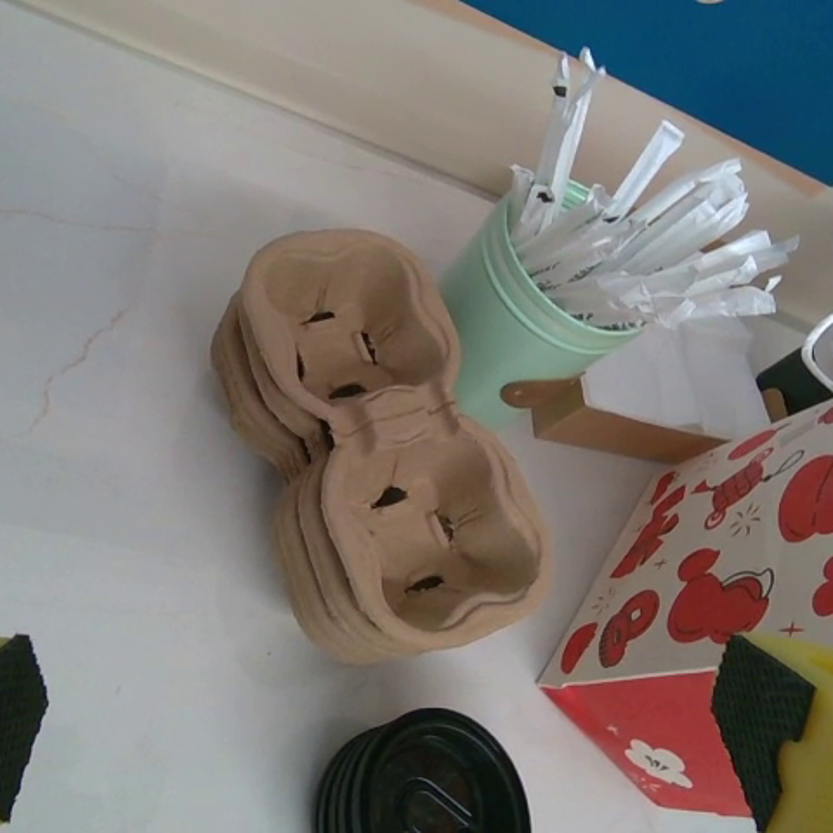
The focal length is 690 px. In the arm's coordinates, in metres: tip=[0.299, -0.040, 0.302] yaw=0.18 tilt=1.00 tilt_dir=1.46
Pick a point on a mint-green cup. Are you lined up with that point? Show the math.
Mint-green cup: pixel (518, 337)
Going straight down, the gripper lands at: (133, 746)
Gap right in the image ≈ 0.158 m
Gap up in the image ≈ 0.196 m
Image right, in the arm's axes = (cos(yaw), sin(yaw)) = (cos(0.18), sin(0.18)) = (0.984, 0.179)
Image up, in the arm's axes = (-sin(yaw), cos(yaw)) = (-0.179, 0.984)
Move = gap right × image right + gap up × image up = 0.158 × (0.984, 0.179) + 0.196 × (-0.179, 0.984) = (0.120, 0.221) m
Target = tip + move = (0.299, -0.040) + (0.120, 0.221) = (0.419, 0.181) m
Distance to move = √(0.120² + 0.221²) = 0.251 m
Lined up (within 0.02 m)? 0.251 ≥ 0.02, so no
